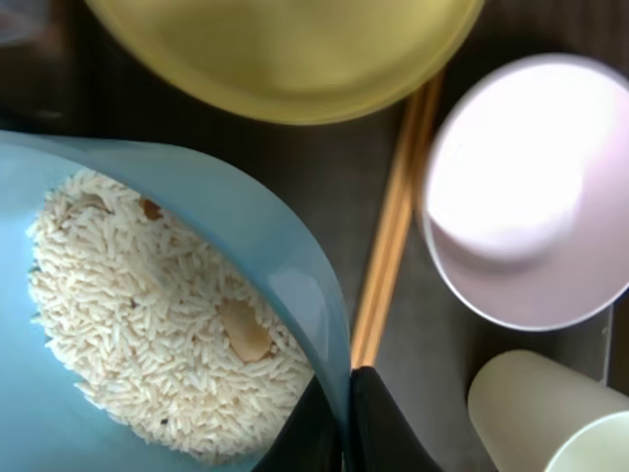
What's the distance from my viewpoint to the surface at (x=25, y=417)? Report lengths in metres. ~0.119 m
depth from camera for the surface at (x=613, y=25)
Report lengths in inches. ~8.6 in
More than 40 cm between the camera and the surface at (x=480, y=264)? no
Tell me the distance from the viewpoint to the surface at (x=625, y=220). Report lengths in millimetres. ~201 mm
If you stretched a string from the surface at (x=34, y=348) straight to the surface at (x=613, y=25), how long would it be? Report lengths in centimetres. ~29.8 cm
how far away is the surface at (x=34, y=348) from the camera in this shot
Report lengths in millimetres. ~125 mm
